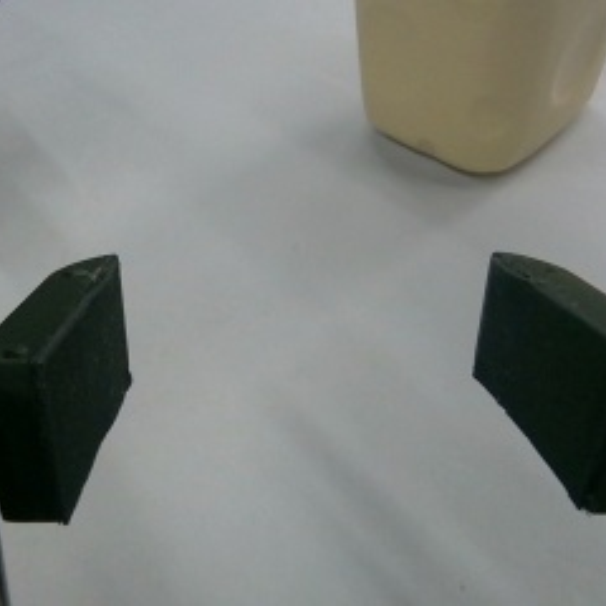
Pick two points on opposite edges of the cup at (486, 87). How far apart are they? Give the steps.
Real size ≈ 9.5 cm
Edge pixels: (362, 87), (594, 87)
Apparent size = 594 - 362 = 232 px
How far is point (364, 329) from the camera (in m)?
0.202
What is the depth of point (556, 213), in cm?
21.9
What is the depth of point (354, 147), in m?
0.264
